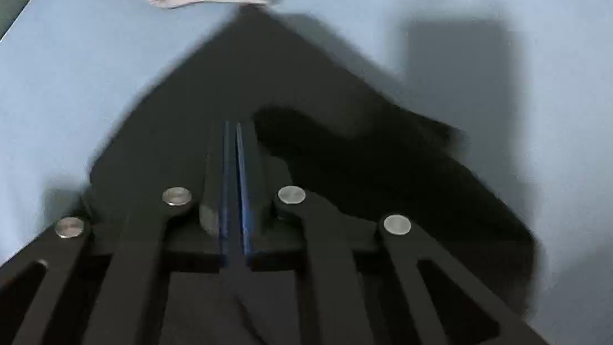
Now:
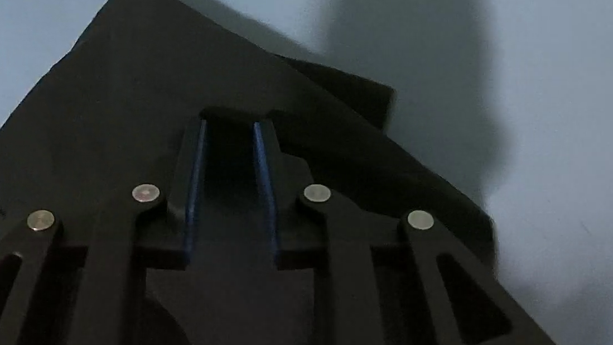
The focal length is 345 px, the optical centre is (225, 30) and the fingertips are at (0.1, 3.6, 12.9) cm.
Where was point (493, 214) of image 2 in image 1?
[538, 233]
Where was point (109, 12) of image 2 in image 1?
[214, 46]
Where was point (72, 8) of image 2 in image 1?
[180, 41]
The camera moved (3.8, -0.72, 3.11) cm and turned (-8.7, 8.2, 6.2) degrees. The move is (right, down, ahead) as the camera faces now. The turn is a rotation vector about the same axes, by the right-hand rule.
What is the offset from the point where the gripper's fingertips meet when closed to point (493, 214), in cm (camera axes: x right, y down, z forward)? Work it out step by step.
In image 1: (538, 233)
Lens distortion: too large to triangulate
Depth by eye ≈ 12.1 cm
Right of the camera ≈ 14.3 cm
Down from the camera ≈ 9.8 cm
From the fingertips = (right, down, depth) − fingertips = (14.3, 9.8, 12.1) − (0.1, 3.6, 12.9) = (14.2, 6.2, -0.8) cm
Between the fingers? no
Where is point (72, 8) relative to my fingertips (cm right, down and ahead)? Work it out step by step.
In image 1: (180, 41)
Lens distortion: too large to triangulate
Depth by eye ≈ 21.3 cm
Right of the camera ≈ -10.2 cm
Down from the camera ≈ -1.5 cm
From the fingertips = (right, down, depth) − fingertips = (-10.2, -1.5, 21.3) − (0.1, 3.6, 12.9) = (-10.3, -5.1, 8.4) cm
Between the fingers? no
